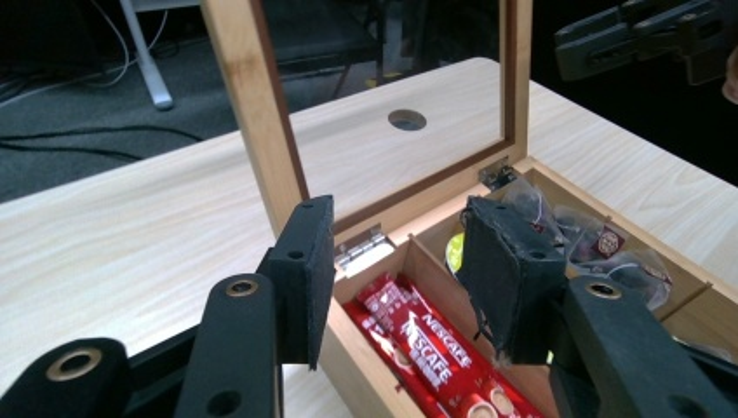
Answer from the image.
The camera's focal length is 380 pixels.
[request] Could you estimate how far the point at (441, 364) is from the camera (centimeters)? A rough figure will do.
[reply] Around 21 centimeters.
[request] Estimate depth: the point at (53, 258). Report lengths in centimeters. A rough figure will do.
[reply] Estimated at 30 centimeters.
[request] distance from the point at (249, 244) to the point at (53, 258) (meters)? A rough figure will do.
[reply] Somewhere around 0.15 meters.
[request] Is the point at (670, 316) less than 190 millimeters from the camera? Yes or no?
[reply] no
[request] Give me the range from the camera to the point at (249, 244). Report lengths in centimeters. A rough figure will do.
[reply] About 33 centimeters.
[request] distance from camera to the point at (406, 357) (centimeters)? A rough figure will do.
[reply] 22 centimeters from the camera.
